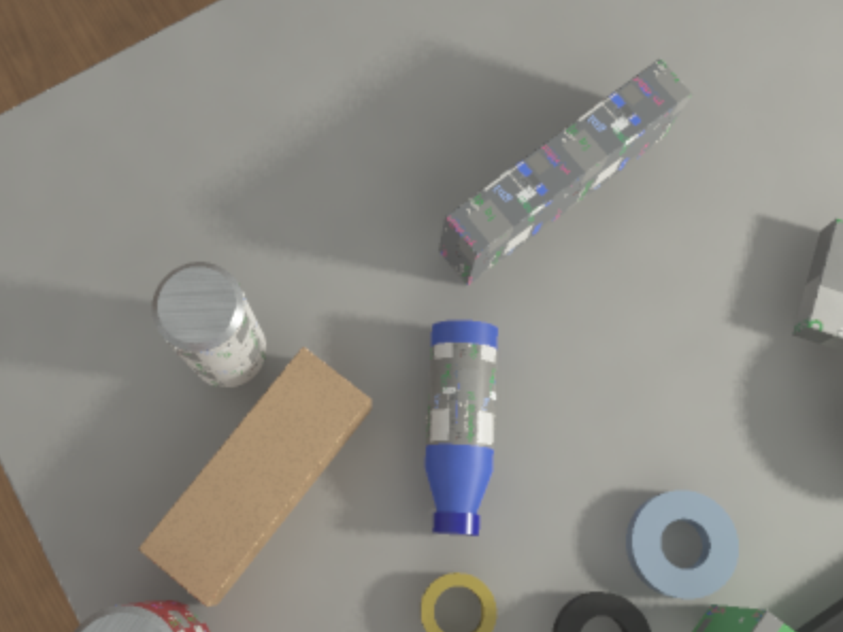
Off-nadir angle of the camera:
13 deg
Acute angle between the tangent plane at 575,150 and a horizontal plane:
0 deg
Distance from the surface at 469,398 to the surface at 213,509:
6.9 in
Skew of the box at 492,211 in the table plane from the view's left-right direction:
38 deg
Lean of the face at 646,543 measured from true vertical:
89 deg
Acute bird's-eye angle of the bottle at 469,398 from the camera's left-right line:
87 deg
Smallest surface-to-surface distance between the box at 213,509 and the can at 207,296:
0.8 in
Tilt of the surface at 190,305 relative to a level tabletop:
0 deg
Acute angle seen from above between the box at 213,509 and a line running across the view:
52 deg
